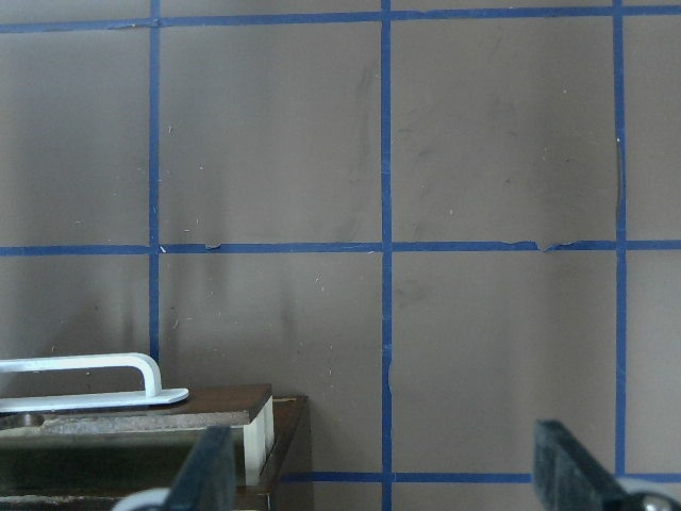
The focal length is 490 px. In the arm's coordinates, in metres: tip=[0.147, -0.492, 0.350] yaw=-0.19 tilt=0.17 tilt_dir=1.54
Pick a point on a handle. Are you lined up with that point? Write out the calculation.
Handle: at (138, 361)
Going straight down, the gripper lands at: (367, 333)
Error right in the image: about -0.187 m
Error up in the image: about -0.008 m
Image right, in the arm's axes = (cos(yaw), sin(yaw)) = (cos(-0.19), sin(-0.19)) = (0.982, -0.189)
Image up, in the arm's axes = (-sin(yaw), cos(yaw)) = (0.189, 0.982)
Move = error right * image right + error up * image up = -0.187 * (0.982, -0.189) + (-0.008) * (0.189, 0.982) = (-0.185, 0.027) m
Goal = tip + move = (0.147, -0.492) + (-0.185, 0.027) = (-0.038, -0.465) m
Distance to move = sqrt((-0.185)^2 + 0.027^2) = 0.187 m
Lined up (within 0.02 m)? 0.187 >= 0.02, so no
